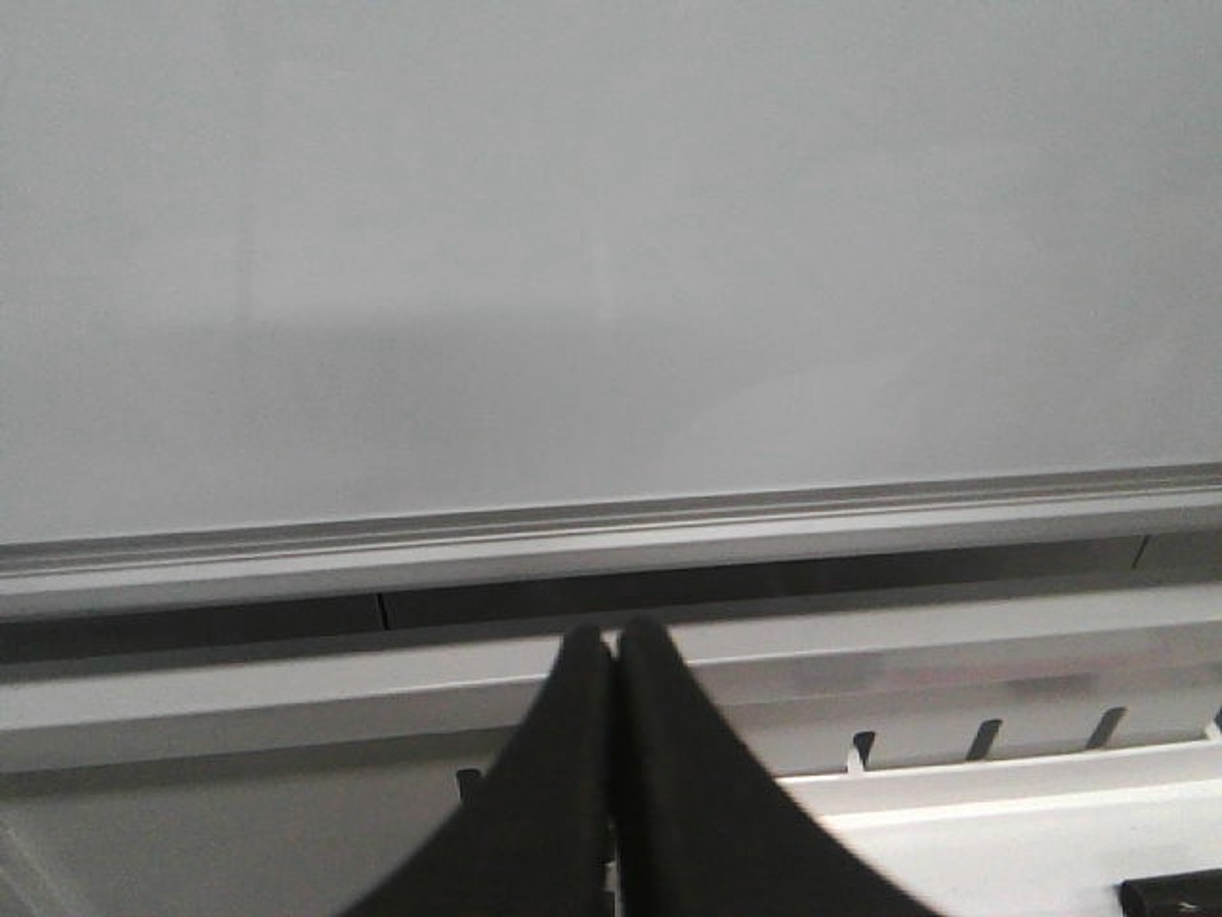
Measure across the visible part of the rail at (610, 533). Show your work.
Actual size: about 1.8 cm
Opposite edges: (608, 505), (613, 572)
Size in pixels = sqrt((613 - 608)^2 + (572 - 505)^2) = 67 px
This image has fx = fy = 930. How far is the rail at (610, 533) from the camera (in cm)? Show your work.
Distance from the camera = focal length * actual size / size in pixels = 930 * 1.8 / 67 = 25.0 cm
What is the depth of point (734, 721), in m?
0.285
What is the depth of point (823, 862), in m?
0.066
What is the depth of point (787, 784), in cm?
29.3
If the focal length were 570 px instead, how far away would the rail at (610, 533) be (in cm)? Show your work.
Distance from the camera = focal length * actual size / size in pixels = 570 * 1.8 / 67 = 15.3 cm
